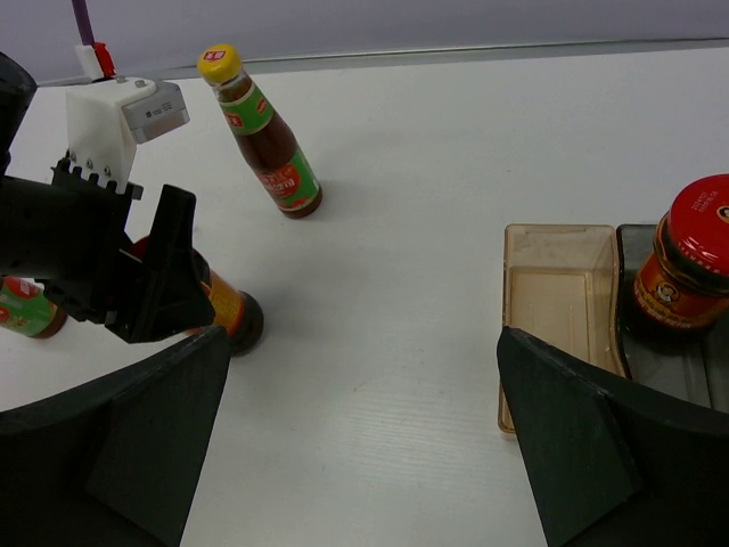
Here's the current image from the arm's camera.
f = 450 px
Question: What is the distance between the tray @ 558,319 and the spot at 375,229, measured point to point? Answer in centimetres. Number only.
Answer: 19.2

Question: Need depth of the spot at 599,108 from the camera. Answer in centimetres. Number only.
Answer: 46.2

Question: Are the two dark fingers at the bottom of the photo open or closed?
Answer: They are open, with a wide gap between them.

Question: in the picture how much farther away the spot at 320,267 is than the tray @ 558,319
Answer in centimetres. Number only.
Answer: 8.1

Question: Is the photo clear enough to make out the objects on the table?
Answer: Yes, the objects on the table are clear enough to make out.

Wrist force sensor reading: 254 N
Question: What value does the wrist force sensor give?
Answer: The wrist force sensor reads 254 N.

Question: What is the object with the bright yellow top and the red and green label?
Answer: It is a bottle of brown-red sauce.

